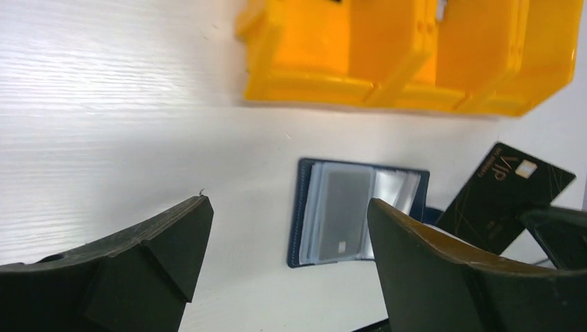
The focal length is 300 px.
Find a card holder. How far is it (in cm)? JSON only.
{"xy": [329, 238], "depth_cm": 28.8}
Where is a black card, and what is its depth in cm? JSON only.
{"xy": [514, 181], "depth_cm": 20.9}
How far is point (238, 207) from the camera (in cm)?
24.9
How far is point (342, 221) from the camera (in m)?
0.293
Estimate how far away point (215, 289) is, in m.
0.250
